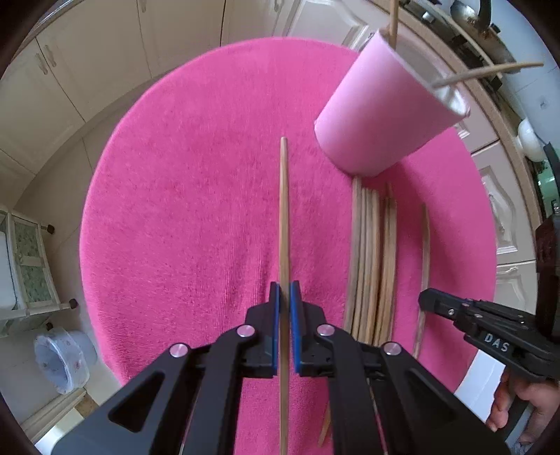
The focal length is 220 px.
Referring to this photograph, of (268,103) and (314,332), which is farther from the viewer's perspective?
(268,103)

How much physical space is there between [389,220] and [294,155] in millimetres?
97

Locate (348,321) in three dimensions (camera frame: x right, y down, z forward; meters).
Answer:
(0.048, 0.064, 0.144)

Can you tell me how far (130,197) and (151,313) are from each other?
8.1cm

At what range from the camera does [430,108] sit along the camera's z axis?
86mm

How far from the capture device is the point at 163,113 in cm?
13.9

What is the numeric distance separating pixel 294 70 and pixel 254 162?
12.8 centimetres

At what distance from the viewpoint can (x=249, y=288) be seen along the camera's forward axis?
0.440 ft

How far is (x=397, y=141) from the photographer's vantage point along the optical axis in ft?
0.406

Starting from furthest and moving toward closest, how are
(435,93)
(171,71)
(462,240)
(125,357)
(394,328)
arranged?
1. (171,71)
2. (462,240)
3. (394,328)
4. (125,357)
5. (435,93)

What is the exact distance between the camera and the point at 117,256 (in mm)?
115

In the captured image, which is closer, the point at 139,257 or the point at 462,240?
the point at 139,257

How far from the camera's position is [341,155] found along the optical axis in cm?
15.8

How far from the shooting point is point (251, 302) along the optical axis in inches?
5.24

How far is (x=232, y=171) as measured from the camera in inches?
5.73

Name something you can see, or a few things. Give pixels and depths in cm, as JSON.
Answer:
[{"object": "pink cup", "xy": [382, 116], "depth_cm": 11.2}]

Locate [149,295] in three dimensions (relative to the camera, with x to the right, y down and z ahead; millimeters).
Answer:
(-86, 39, 117)

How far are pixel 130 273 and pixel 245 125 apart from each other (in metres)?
0.139
